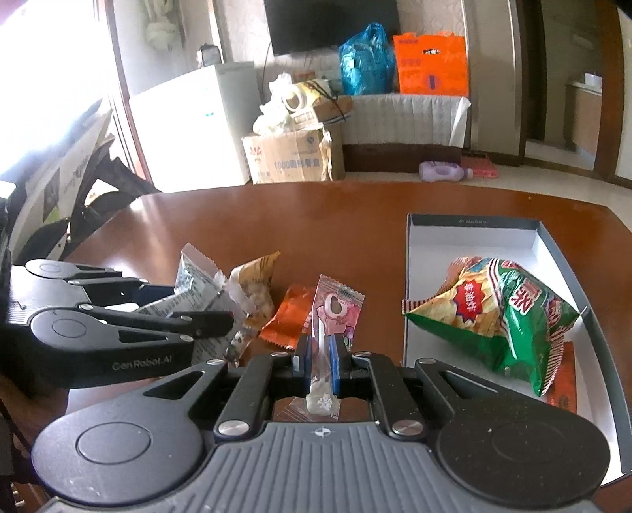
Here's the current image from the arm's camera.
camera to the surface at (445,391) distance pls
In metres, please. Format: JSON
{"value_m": 0.067}

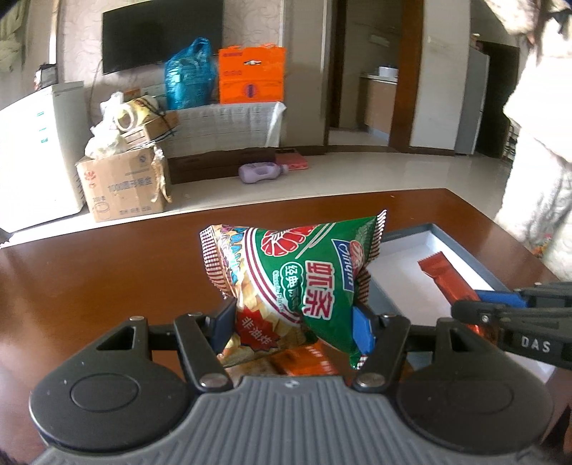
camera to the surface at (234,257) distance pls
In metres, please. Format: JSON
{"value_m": 0.137}

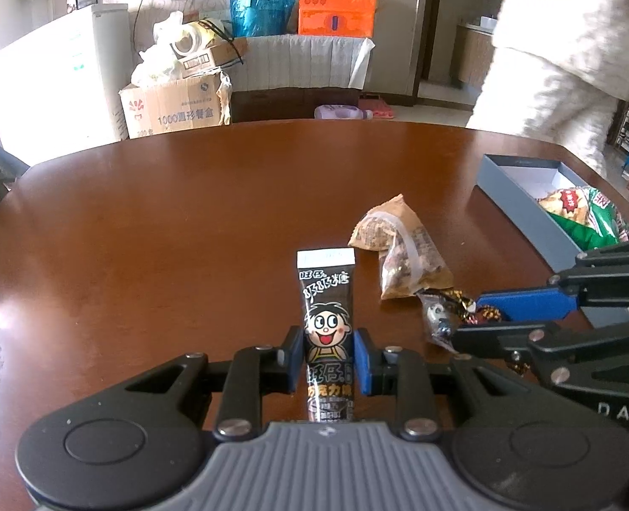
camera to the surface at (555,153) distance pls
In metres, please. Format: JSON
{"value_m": 0.501}

